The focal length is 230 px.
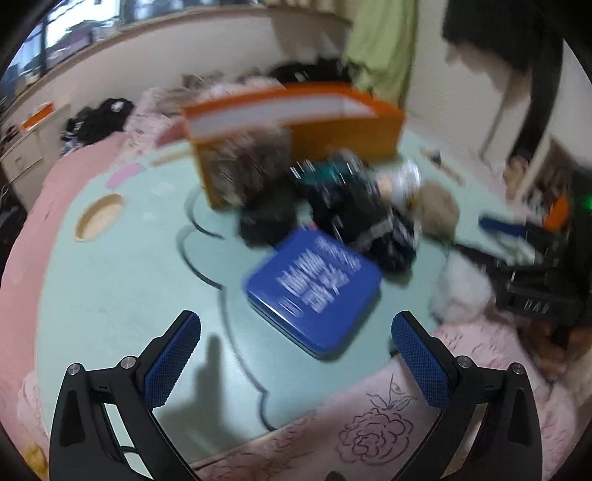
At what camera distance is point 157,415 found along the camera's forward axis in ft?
0.29

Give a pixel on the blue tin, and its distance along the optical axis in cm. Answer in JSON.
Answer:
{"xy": [315, 289], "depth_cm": 12.5}

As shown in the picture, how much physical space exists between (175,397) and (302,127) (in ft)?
0.71

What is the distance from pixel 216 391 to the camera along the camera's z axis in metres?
0.10

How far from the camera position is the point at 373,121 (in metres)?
0.20

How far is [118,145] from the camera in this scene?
1.949ft

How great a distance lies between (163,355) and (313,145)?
0.20m

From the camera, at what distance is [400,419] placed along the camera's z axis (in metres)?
0.08

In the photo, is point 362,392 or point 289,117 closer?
point 362,392

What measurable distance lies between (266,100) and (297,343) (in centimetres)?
28.0

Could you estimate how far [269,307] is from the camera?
0.12 meters

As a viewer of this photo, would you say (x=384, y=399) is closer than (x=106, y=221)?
Yes

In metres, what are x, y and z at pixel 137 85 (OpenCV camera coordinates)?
(-0.876, -0.910, 0.793)

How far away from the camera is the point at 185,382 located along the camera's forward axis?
0.10 meters

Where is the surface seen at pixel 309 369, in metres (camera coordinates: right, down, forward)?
(0.008, 0.067, 0.115)

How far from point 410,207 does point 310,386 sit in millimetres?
163

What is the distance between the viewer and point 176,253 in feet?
0.54

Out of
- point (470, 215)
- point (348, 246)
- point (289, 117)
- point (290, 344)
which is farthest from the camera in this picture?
point (289, 117)

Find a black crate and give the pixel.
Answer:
[537, 281]
